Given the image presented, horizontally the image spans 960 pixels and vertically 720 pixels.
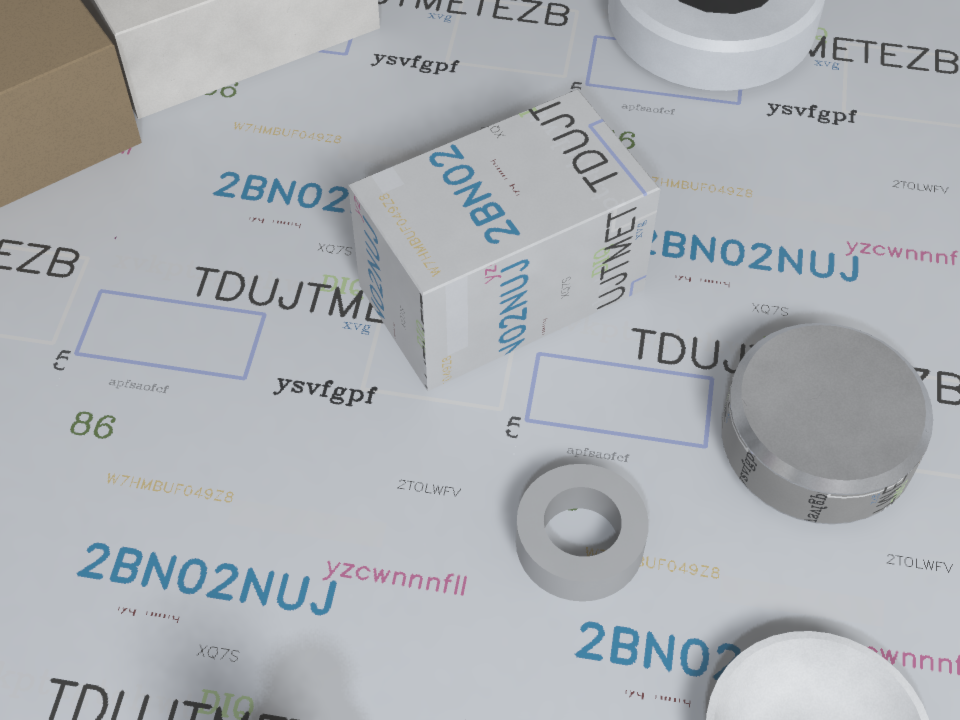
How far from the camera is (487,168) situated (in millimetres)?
623

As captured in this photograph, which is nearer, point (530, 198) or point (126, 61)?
point (530, 198)

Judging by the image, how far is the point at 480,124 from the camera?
2.419 feet

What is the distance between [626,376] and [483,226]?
0.10 meters

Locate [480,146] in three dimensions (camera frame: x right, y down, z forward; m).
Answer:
(0.000, -0.094, 0.630)

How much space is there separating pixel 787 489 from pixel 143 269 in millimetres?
317

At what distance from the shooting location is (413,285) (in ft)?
1.94

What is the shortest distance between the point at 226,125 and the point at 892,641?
40.9cm

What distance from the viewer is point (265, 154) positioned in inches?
28.56

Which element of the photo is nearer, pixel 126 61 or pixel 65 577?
pixel 65 577

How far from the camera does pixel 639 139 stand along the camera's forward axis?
73.2 cm

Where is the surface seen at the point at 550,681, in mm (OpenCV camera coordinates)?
(28, 128, 572)

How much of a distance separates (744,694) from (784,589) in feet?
0.18

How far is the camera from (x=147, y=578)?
0.60 metres

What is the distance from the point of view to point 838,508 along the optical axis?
0.59 metres

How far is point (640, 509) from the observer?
59.3cm

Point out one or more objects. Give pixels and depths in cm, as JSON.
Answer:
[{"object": "box", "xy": [503, 236], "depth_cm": 60.2}]
